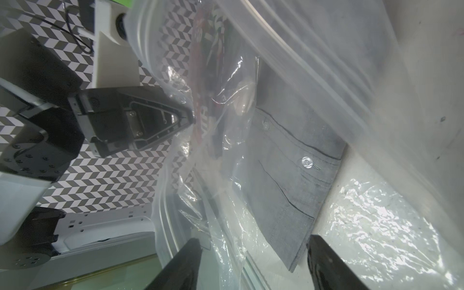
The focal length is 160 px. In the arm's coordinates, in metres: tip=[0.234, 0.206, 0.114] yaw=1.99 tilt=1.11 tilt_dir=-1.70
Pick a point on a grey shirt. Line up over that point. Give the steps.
Grey shirt: at (288, 155)
Where the gripper would land: (342, 209)
Offset right in the image ≈ -0.057 m
Offset up in the image ≈ 0.045 m
Image right, in the arm's axes = (cos(yaw), sin(yaw)) = (cos(1.99), sin(1.99)) = (-0.407, 0.913)
Image up, in the arm's axes = (-sin(yaw), cos(yaw)) = (-0.913, -0.407)
Move = offset right × image right + offset up × image up = -0.057 × (-0.407, 0.913) + 0.045 × (-0.913, -0.407) = (-0.018, -0.070) m
Target = tip + move = (0.234, 0.206) + (-0.018, -0.070) = (0.216, 0.136) m
Length of the move = √((-0.018)² + (-0.070)²) = 0.072 m
Already lined up (within 0.02 m)? 0.072 ≥ 0.02, so no
